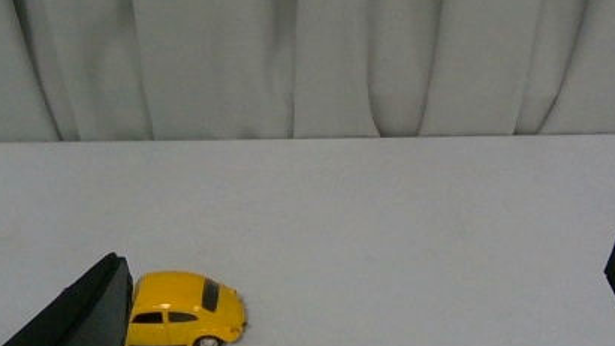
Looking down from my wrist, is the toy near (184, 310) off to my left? Yes
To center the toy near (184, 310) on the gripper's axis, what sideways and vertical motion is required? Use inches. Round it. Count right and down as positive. -3, 9
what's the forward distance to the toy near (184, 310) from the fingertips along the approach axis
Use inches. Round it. 7
